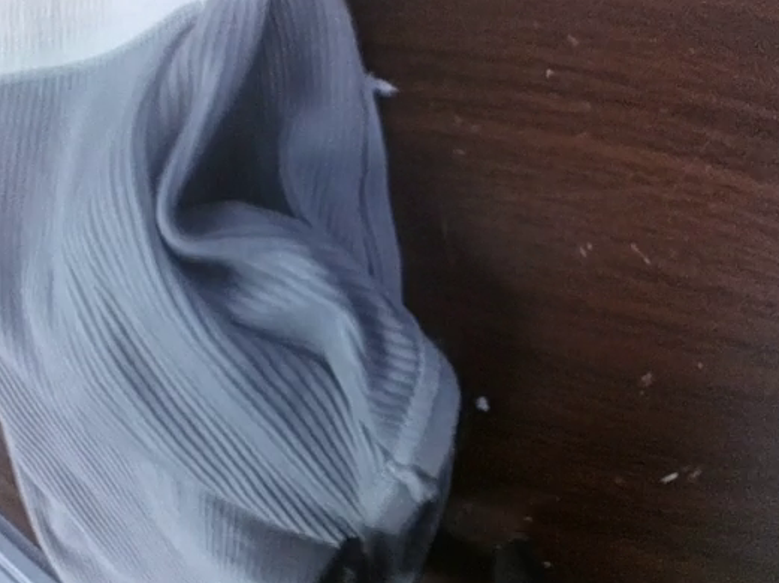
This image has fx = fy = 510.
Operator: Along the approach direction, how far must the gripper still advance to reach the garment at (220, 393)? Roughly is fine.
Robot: 9 millimeters
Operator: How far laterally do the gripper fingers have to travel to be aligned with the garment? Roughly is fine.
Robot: 39 millimeters to the left
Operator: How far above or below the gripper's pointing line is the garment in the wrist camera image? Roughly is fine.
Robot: 35 millimeters up
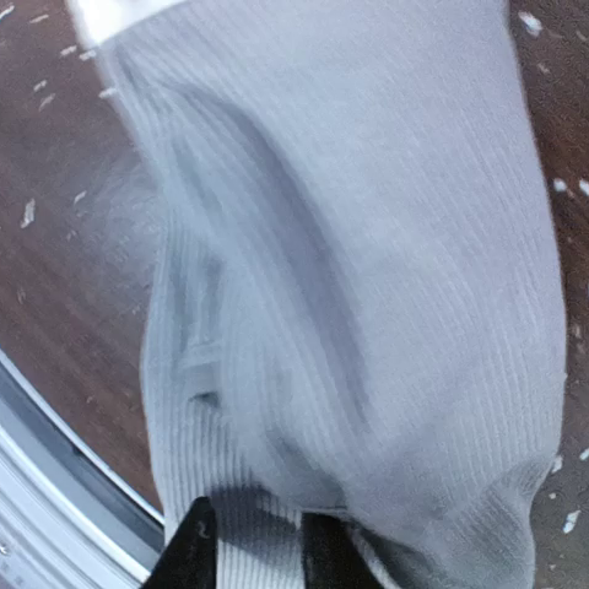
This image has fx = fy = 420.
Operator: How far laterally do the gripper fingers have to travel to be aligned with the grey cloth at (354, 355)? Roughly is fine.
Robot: 16 millimeters to the right
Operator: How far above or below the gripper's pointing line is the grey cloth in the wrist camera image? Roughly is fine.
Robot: 49 millimeters up
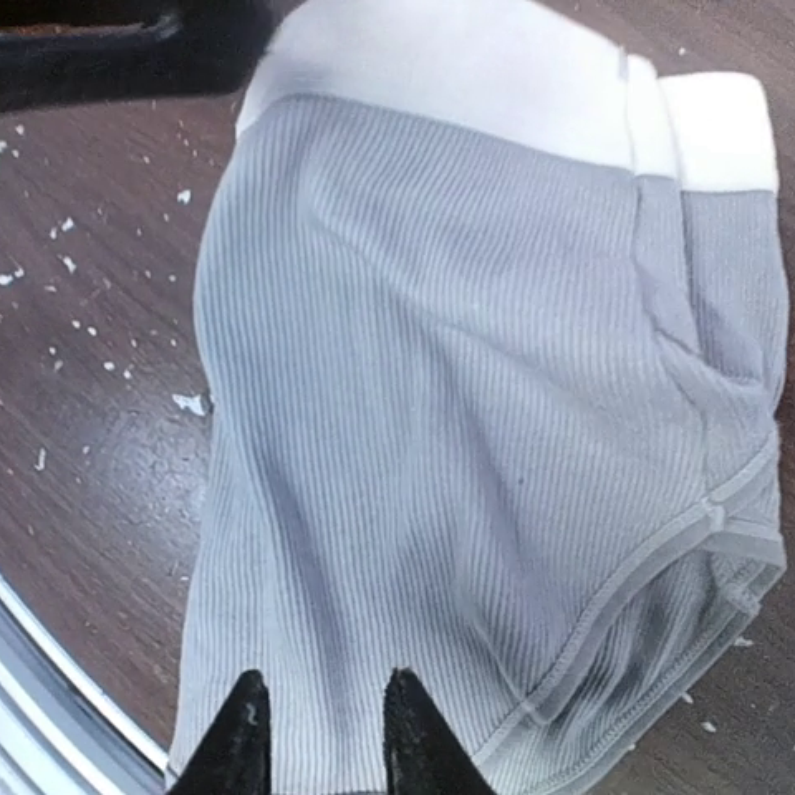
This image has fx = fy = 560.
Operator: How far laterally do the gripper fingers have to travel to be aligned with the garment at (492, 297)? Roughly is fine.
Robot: 39 millimeters to the right
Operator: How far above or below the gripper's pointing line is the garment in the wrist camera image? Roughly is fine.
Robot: 57 millimeters up
